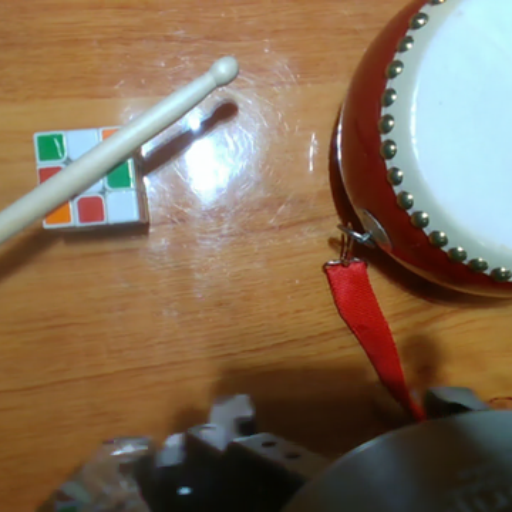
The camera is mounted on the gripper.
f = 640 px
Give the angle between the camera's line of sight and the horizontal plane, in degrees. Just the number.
86
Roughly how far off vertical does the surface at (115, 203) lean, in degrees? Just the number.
88
